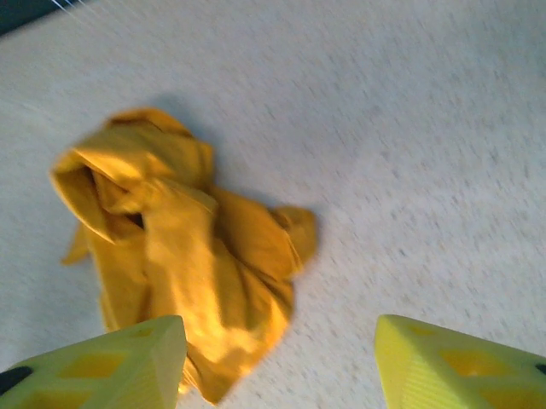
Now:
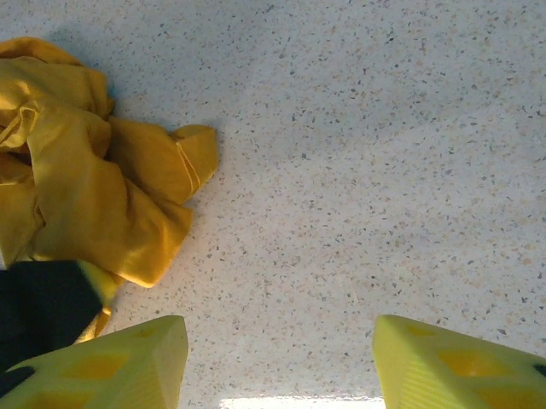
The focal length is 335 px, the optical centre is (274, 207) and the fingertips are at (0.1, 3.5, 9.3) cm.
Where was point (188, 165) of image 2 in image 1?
[291, 248]
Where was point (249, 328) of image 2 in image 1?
out of view
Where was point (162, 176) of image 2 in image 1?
[261, 252]
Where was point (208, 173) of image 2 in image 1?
[308, 255]
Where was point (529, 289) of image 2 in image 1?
out of view
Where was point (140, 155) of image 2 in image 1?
[241, 229]
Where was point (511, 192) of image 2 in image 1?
out of view
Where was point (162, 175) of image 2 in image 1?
[262, 251]
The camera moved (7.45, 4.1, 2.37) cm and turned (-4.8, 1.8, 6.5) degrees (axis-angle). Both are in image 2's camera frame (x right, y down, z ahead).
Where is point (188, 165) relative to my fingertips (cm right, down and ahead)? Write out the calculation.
In image 1: (291, 248)
Lens distortion: small
With the camera's turn undone = (291, 248) rotated by (4.8, -1.8, -6.5) degrees = (283, 218)
Shift in x = 283 − 188 = 95 px
Pixels from centre = 283 − 274 = 9 px
Depth = (focal length × move right − pixels from centre × move ahead) / shift = (335 × 7.45 − 9 × 2.37) / 95 = (2495.75 − 21.33) / 95 = 2474.42 / 95 = 26.0 cm
Right of the camera = (x − centre x) × depth / focal length = (188 − 274) × 26.0 / 335 = -6.7 cm
Down from the camera = (y − centre y) × depth / focal length = (165 − 207) × 26.0 / 335 = -3.3 cm
Offset = (right, down, depth) − fingertips = (-6.7, -3.3, 26.0) − (0.1, 3.5, 9.3) = (-6.8, -6.8, 16.7) cm
If I closed now, would that point be between the fingertips? no
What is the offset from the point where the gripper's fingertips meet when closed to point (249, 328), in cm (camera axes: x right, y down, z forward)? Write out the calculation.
In image 1: out of view, so can't triangulate
Estimated depth ≈ 25.5 cm
Right of the camera = (x − centre x) × depth / focal length = (249 − 274) × 25.5 / 335 = -1.9 cm
Down from the camera = (y − centre y) × depth / focal length = (328 − 207) × 25.5 / 335 = 9.2 cm
Offset = (right, down, depth) − fingertips = (-1.9, 9.2, 25.5) − (0.1, 3.5, 9.3) = (-2.0, 5.7, 16.2) cm
If I closed now, would that point be between the fingertips? no
